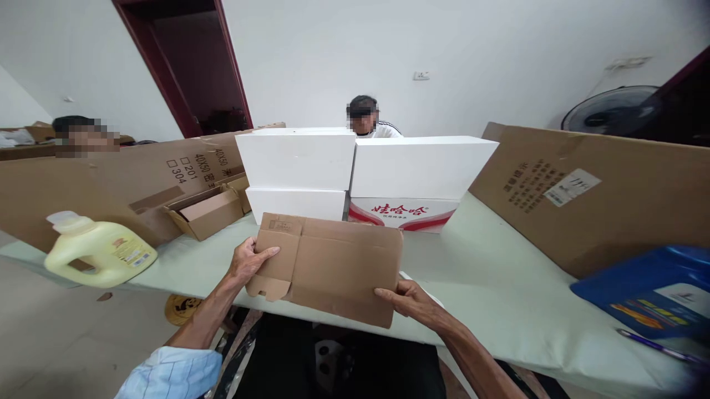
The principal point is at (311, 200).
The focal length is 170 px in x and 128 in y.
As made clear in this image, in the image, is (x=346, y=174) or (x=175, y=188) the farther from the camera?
(x=175, y=188)

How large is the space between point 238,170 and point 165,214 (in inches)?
15.02

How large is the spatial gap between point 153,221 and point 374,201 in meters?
0.76

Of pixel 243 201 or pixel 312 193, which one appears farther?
pixel 243 201

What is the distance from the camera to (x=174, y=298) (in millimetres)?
707

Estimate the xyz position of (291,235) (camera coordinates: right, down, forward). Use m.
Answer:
(-0.045, 0.106, 0.403)

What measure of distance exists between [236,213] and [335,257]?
0.55m

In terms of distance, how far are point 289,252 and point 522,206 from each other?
876 mm

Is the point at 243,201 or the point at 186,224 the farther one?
the point at 243,201

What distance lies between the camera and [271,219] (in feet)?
1.37

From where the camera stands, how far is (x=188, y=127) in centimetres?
197.9

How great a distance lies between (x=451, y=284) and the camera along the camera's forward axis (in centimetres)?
50.2

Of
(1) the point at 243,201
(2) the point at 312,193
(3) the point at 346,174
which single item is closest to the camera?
(3) the point at 346,174

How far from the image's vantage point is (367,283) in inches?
13.40

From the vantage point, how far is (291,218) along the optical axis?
40.7cm

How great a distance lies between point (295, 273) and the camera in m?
0.39

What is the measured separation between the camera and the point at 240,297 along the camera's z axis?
0.43 meters

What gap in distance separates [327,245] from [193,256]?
51.9 cm

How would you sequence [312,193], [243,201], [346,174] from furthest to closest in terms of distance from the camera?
[243,201], [312,193], [346,174]

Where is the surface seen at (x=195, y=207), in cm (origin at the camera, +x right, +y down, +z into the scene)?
(-40.1, 3.2, 60.8)

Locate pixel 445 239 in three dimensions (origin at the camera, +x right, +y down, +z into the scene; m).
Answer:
(0.479, 0.181, 0.622)

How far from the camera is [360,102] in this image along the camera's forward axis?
1036 millimetres

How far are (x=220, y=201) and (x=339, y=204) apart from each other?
44.3cm
